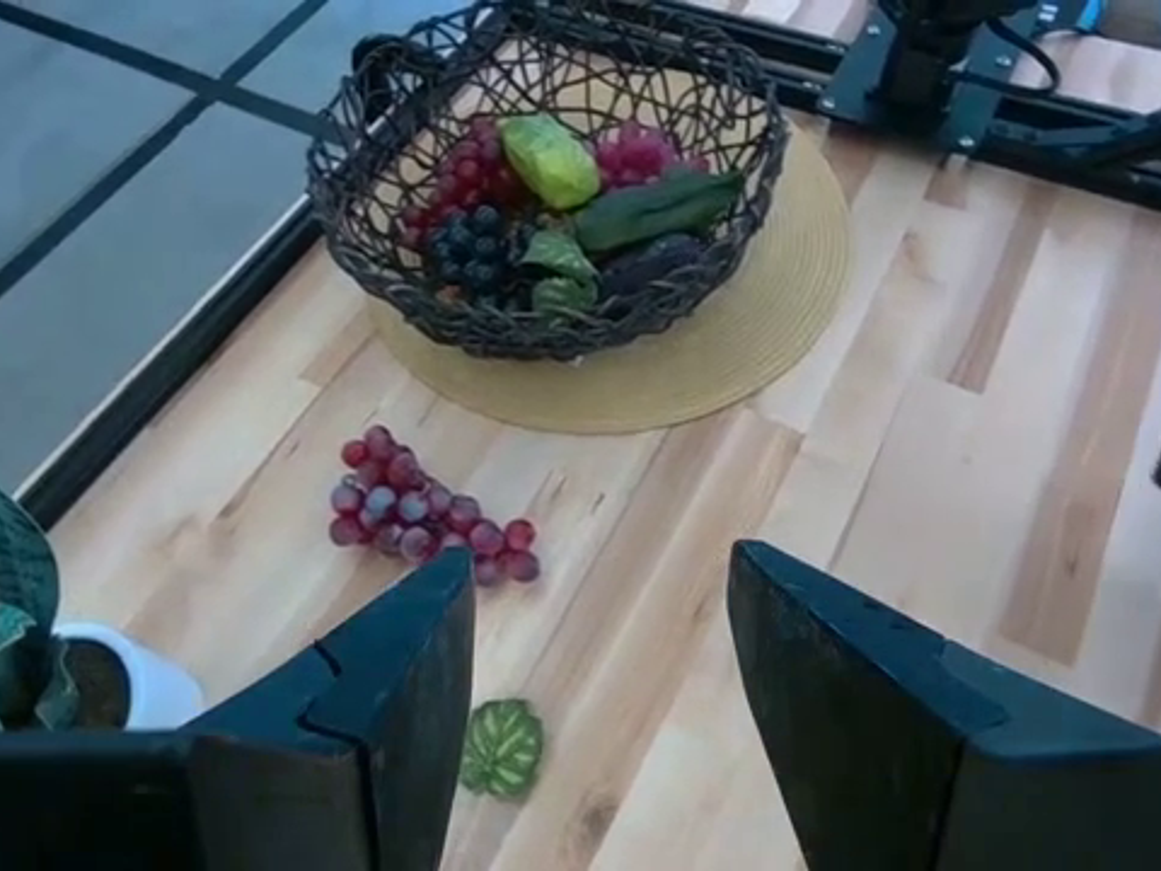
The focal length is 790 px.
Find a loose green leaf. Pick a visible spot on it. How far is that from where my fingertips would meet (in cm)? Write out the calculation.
Where the fingertips would meet: at (600, 580), depth ≈ 11.0 cm
Loose green leaf: at (501, 748), depth ≈ 41.1 cm
Ahead = object depth - fingertip depth = 41.1 - 11.0 = 30.1 cm
Right of the fingertips ≈ -2.4 cm
Down from the fingertips ≈ 14.1 cm
Straight-line distance = sqrt(ahead^2 + right^2 + down^2) = sqrt(30.1^2 + (-2.4)^2 + 14.1^2) = 33.3 cm
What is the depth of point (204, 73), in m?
2.160
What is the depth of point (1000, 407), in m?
0.498
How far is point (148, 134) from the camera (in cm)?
204.4
